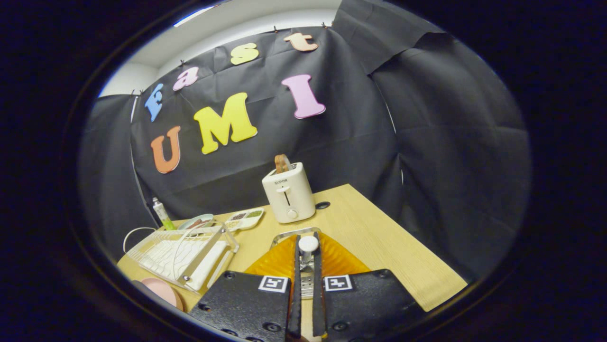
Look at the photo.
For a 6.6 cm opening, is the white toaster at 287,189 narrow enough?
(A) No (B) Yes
(A)
